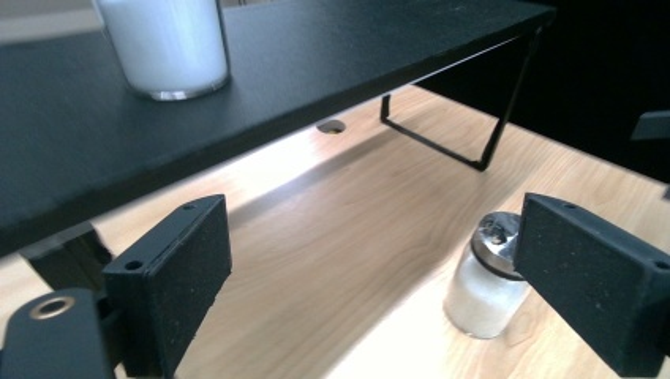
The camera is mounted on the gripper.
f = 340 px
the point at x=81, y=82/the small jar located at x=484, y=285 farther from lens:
small jar located at x=484, y=285
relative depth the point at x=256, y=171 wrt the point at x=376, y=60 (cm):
29.5
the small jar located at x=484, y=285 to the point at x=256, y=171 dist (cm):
37.2
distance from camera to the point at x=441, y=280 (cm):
39.2
